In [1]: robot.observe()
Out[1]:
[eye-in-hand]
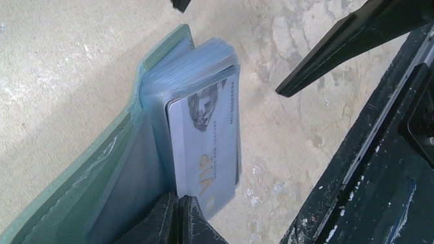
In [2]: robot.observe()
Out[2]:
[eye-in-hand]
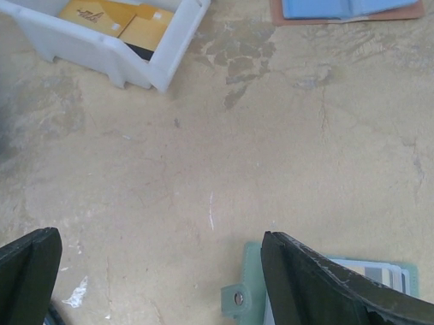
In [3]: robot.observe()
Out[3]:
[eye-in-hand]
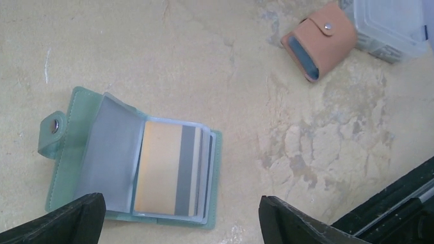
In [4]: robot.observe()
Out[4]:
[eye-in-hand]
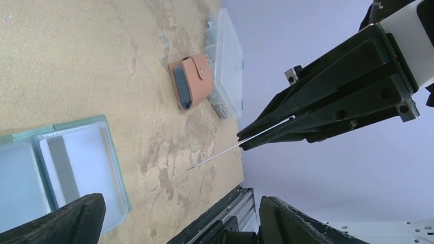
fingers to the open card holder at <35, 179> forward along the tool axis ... 34 mm
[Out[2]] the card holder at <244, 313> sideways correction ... right 60 mm
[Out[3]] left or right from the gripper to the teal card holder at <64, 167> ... left
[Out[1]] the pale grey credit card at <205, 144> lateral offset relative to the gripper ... right 13 mm
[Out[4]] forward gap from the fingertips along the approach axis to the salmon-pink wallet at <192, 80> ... 286 mm
